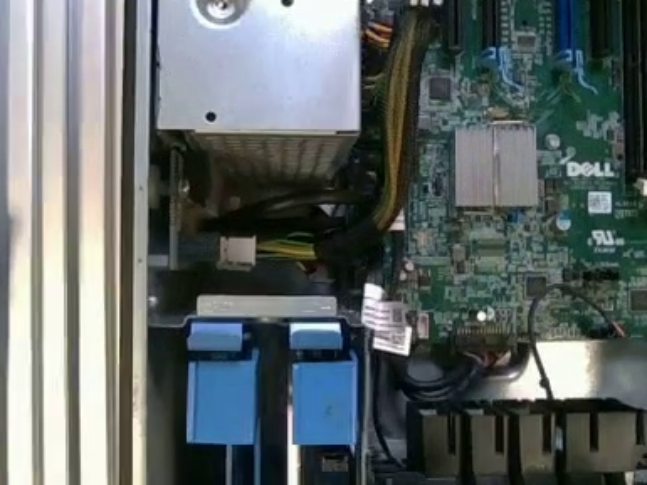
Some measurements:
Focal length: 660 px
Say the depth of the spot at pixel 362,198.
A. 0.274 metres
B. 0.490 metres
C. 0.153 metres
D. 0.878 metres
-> A. 0.274 metres
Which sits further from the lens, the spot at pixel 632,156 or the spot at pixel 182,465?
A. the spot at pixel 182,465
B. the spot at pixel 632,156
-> B. the spot at pixel 632,156
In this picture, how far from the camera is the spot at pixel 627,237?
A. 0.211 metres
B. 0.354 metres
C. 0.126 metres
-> B. 0.354 metres
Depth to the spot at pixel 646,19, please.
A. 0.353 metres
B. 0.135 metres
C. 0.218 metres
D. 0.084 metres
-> A. 0.353 metres
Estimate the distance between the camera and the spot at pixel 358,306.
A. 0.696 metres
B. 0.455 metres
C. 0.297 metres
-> C. 0.297 metres
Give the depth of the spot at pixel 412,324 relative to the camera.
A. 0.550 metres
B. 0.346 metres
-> B. 0.346 metres
